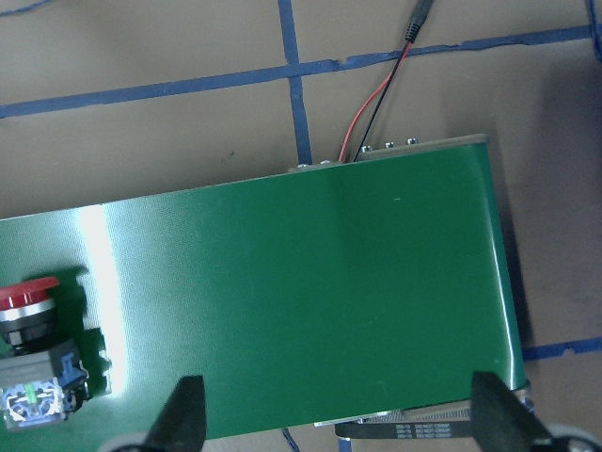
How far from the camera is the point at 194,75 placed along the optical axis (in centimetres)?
33.8

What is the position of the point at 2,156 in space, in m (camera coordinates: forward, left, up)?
(0.337, 0.232, 0.054)

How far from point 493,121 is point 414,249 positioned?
0.142m

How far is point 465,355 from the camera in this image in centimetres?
26.3

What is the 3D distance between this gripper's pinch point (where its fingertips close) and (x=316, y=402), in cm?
11.3

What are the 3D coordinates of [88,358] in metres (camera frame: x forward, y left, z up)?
(0.265, 0.130, -0.080)

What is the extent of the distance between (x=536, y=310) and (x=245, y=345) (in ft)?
0.737

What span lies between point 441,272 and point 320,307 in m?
0.077

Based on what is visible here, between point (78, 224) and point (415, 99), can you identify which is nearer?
point (78, 224)

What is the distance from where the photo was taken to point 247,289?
0.266 metres

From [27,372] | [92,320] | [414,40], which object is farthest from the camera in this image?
[414,40]

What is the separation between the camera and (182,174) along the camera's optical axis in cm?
33.7

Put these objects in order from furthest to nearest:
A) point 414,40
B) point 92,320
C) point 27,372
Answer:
point 414,40, point 92,320, point 27,372

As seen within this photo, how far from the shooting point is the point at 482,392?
0.445 ft

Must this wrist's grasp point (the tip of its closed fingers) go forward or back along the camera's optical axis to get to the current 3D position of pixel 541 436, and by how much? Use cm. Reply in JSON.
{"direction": "back", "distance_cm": 5.1}

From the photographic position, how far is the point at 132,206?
266 millimetres

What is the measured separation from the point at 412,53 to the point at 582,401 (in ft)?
0.977

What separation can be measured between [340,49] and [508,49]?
0.130 meters

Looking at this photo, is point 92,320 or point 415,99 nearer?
point 92,320

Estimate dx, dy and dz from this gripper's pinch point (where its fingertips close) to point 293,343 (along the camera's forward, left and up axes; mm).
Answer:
(104, 18, -13)

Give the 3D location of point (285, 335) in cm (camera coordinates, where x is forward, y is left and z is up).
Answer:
(26.4, 1.1, -6.6)

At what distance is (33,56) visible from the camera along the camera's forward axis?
33.8cm

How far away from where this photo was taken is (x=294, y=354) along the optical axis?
0.264m

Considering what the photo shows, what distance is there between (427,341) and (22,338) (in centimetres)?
23.5

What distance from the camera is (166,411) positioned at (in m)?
0.121

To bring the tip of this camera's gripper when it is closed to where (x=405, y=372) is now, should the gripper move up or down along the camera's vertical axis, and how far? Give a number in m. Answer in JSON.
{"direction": "down", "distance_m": 0.030}
